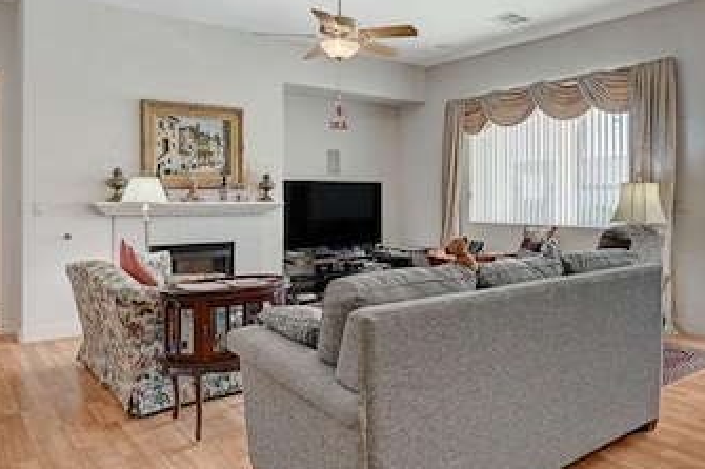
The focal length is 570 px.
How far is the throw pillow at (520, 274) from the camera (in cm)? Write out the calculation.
Edge pixels: (476, 277), (561, 263)
Actual size ≈ 37.9 cm
Size in pixels = √((561 - 476)² + (277 - 263)²) = 86 px
Depth = focal length · actual size / size in pixels = 570 · 37.9 / 86 = 251.2 cm
